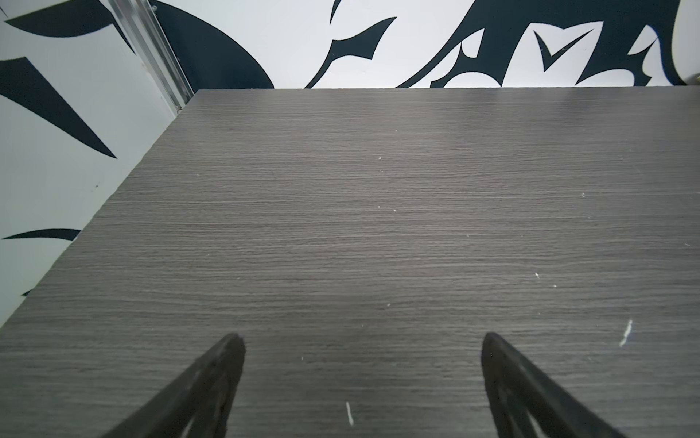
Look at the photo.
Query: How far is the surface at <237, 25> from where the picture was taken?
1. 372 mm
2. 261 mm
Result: 1
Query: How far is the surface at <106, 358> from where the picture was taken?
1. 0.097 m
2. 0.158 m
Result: 2
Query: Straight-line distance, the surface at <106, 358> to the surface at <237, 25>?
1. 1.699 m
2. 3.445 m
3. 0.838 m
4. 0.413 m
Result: 4
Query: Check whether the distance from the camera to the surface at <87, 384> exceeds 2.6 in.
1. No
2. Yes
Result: 2
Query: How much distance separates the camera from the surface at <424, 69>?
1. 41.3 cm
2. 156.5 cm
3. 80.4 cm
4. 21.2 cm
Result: 1
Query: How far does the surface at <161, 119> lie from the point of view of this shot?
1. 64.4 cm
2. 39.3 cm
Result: 2
